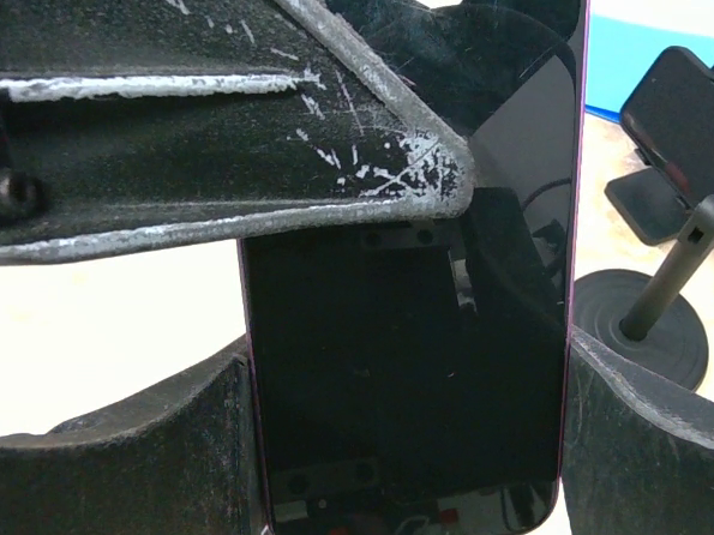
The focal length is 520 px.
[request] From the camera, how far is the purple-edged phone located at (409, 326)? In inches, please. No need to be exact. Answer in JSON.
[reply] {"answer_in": 4}
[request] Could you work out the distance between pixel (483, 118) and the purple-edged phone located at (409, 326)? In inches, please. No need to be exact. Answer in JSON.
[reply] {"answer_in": 2}
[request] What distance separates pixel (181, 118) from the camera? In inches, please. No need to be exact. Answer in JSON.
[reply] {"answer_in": 3}
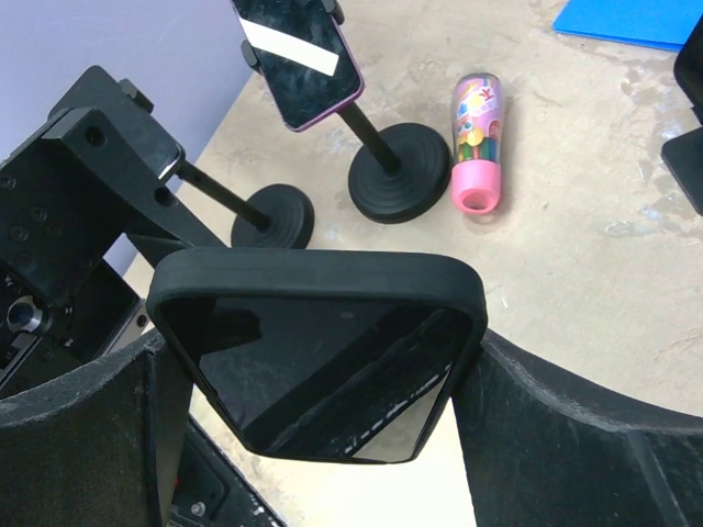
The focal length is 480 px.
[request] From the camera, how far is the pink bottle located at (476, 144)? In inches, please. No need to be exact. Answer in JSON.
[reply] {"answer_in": 17}
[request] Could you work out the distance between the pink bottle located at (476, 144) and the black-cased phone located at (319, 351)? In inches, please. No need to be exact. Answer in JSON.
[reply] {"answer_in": 14}
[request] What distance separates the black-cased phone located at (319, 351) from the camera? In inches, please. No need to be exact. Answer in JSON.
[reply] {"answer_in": 4}
